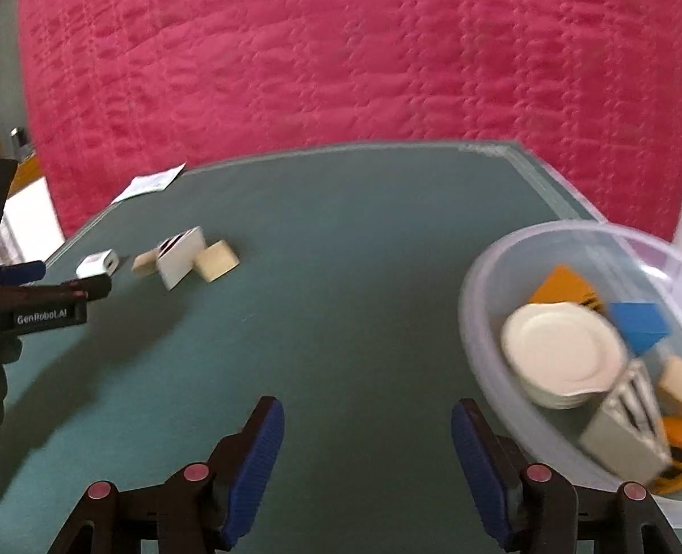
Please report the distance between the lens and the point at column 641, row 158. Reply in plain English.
Estimated at 51.4cm.
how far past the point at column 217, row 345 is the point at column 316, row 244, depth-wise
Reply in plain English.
9.0cm behind.
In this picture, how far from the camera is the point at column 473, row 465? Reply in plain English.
Estimated at 8.0cm.
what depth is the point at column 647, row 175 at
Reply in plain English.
It's about 52.7cm away.
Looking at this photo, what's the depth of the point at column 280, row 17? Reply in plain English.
The camera is 50.8cm from the point at column 280, row 17.
